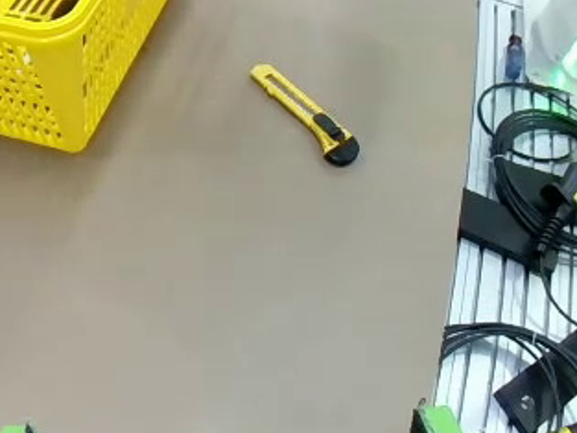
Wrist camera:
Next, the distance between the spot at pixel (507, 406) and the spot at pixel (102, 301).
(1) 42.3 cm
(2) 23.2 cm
1
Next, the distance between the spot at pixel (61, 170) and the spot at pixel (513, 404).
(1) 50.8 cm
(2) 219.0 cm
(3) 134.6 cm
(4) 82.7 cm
1
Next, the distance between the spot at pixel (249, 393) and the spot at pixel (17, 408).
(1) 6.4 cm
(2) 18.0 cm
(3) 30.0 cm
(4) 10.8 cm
2
